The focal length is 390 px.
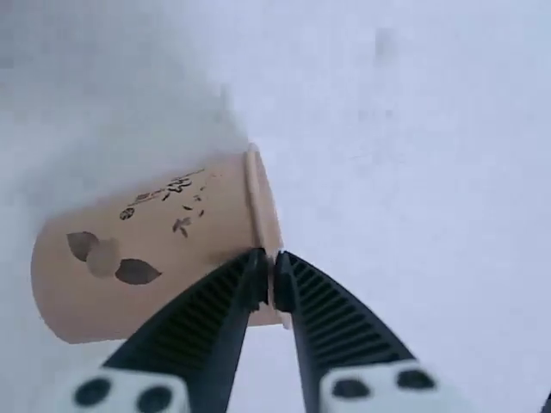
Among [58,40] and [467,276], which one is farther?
[467,276]

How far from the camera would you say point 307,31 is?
0.168 metres

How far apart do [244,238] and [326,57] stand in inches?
3.69

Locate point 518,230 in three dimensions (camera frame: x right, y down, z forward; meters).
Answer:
(0.136, 0.014, 0.226)

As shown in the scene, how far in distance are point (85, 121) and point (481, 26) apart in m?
0.183

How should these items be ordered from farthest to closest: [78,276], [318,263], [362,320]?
[318,263], [78,276], [362,320]

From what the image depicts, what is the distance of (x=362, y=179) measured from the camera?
0.651ft

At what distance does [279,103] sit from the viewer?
0.582 feet

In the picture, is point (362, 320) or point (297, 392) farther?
point (297, 392)

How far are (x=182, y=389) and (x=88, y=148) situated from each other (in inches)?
5.12

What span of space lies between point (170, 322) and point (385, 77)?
0.144 meters

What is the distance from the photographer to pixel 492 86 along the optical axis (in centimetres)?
19.2

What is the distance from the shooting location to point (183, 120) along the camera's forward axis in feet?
0.566

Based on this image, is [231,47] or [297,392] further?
[297,392]

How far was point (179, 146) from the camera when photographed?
0.577ft

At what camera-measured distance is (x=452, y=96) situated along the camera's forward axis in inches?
7.49

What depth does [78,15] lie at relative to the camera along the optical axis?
153mm

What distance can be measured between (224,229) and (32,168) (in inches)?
3.88

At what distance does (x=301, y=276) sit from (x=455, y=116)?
12.9 cm

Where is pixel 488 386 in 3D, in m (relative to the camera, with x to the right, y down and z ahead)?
(0.142, 0.125, 0.271)

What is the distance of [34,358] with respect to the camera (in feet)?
0.650

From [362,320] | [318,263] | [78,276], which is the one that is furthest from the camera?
[318,263]

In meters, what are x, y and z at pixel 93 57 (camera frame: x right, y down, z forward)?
(-0.078, -0.061, 0.159)
